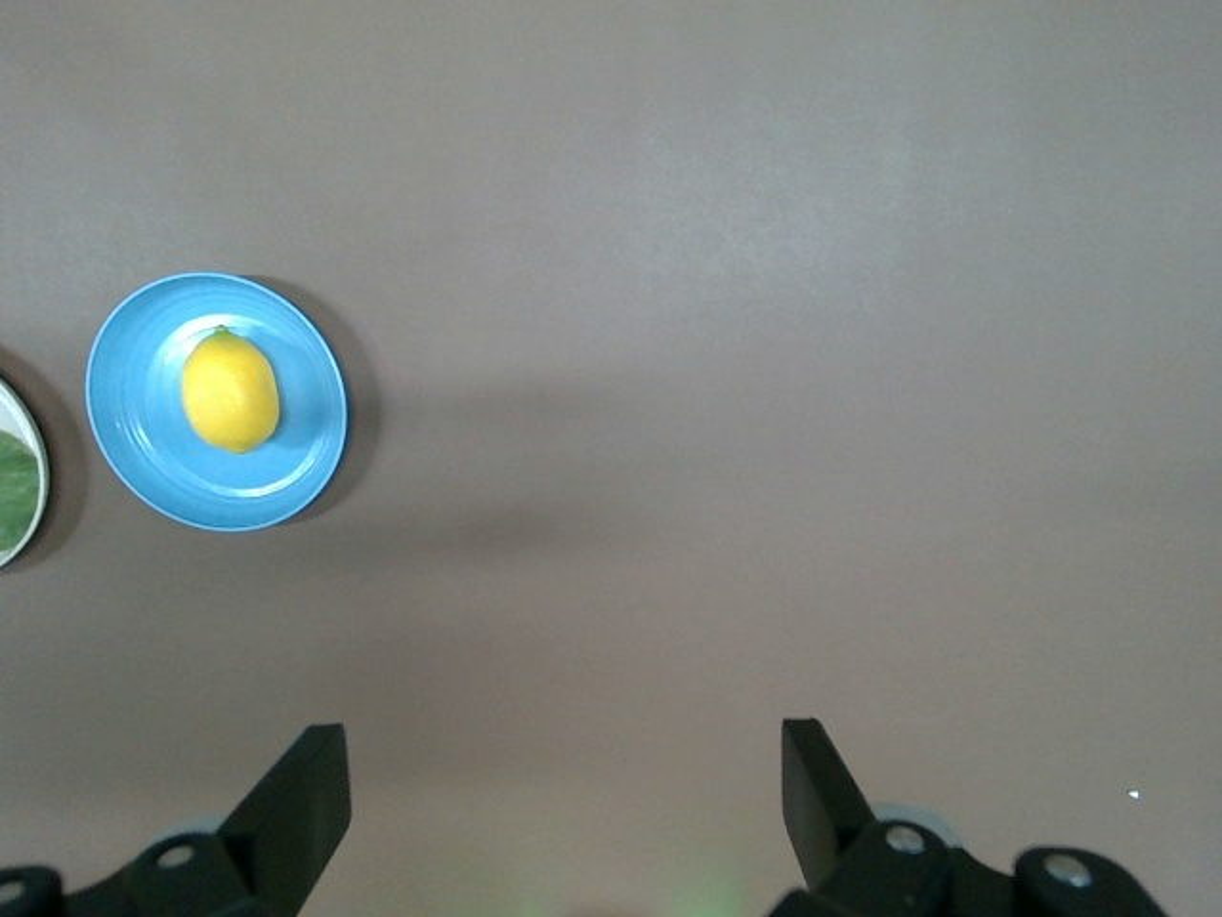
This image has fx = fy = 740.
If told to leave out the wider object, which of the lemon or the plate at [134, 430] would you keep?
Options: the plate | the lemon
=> the lemon
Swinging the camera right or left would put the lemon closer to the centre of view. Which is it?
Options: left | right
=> left
